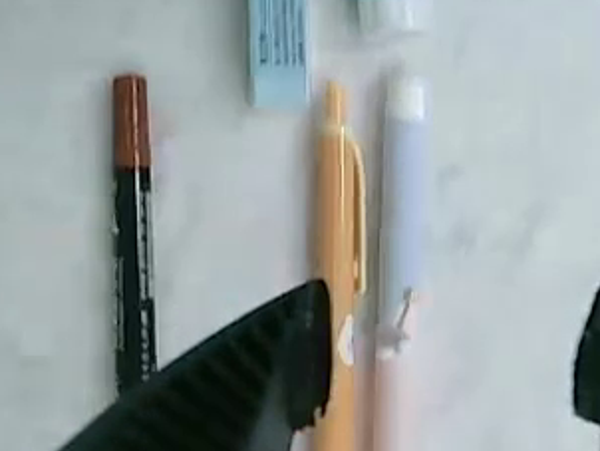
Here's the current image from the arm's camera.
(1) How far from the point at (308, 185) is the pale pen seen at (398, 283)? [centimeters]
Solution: It comes to 4.0 cm.
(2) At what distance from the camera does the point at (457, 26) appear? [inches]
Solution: Somewhere near 10.6 in.
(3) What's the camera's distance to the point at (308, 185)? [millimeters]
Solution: Around 268 mm.
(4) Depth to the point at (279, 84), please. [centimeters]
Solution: Maybe 26.0 cm.
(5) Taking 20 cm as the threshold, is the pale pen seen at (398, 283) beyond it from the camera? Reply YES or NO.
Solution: YES.
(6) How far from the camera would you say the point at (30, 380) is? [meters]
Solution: 0.261 m or so.
